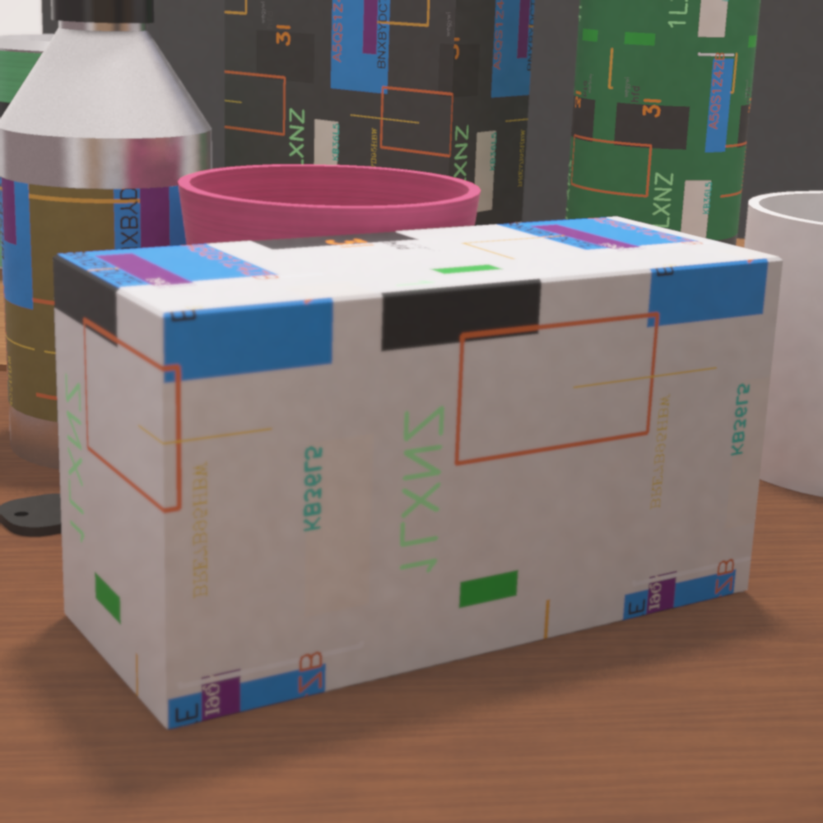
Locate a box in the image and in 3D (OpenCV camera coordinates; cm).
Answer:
(400, 448), at (-0.2, 0.8, 31.4)

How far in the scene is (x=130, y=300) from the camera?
11.45 inches

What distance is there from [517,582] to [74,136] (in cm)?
18.7

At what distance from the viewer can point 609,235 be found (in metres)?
0.38

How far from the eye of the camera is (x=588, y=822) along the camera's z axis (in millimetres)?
276

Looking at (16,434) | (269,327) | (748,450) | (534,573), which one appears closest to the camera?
(269,327)

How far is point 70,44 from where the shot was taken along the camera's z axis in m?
0.43

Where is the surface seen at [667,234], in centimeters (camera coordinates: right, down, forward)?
(6.5, -4.5, 38.2)

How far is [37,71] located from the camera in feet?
1.44

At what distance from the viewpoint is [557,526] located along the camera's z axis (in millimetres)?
342

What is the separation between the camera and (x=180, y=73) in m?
1.07

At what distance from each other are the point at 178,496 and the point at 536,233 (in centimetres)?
13.2

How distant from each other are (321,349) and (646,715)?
10.4cm

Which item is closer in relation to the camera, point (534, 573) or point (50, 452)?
point (534, 573)

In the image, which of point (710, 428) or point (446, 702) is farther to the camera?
point (710, 428)

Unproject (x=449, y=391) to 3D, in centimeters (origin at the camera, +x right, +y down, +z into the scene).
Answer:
(0.8, -0.4, 31.7)

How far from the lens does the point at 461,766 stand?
0.29 meters

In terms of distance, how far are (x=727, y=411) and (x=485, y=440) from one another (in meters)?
0.07
